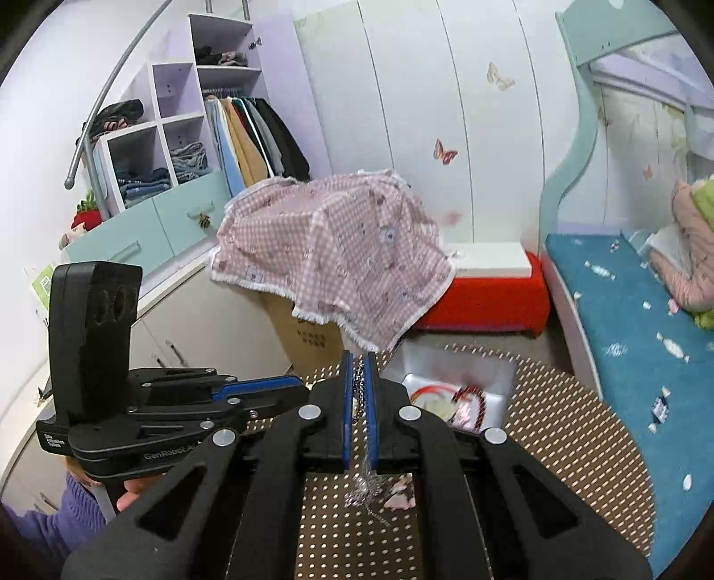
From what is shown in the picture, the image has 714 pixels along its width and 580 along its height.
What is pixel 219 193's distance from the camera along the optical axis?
0.992 meters

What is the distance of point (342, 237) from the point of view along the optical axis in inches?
34.05

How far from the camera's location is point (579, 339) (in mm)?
688

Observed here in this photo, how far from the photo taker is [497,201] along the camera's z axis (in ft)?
4.054

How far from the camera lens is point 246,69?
102.6cm

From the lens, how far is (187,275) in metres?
0.821

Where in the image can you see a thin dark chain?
(358, 384)

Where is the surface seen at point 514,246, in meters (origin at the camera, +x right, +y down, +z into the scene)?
(0.822, -0.229, 1.255)

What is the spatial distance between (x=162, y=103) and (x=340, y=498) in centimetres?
153.3

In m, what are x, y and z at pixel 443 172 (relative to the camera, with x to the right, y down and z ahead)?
(0.443, -0.601, 1.265)

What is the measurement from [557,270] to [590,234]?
1.458 feet

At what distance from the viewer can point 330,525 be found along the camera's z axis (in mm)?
201

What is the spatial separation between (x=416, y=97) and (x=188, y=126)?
1.076 metres

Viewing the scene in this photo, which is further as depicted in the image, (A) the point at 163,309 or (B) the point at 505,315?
(B) the point at 505,315

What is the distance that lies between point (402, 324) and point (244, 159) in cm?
99.4

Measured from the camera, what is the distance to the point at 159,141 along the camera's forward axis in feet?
2.378

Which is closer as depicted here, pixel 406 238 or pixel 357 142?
pixel 406 238

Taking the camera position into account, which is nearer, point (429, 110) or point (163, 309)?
point (163, 309)
